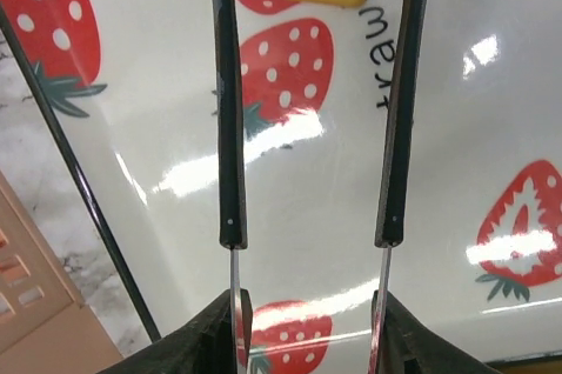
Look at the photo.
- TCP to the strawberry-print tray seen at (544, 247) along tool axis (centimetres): 5
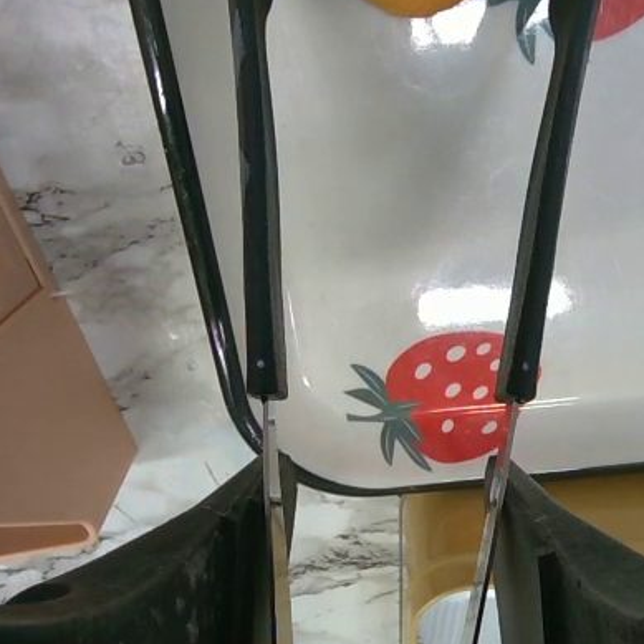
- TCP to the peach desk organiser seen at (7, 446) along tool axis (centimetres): 1
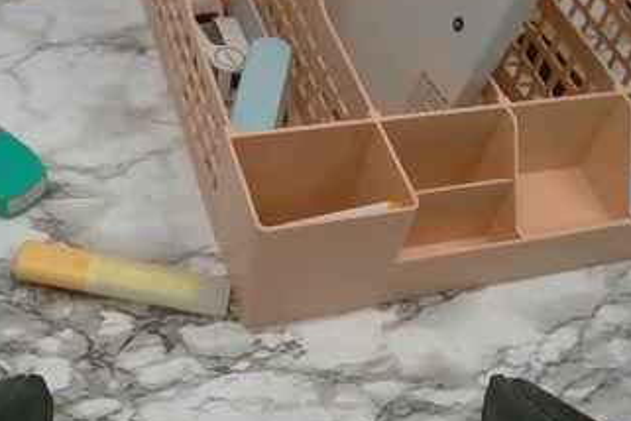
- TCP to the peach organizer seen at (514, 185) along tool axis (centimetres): 25
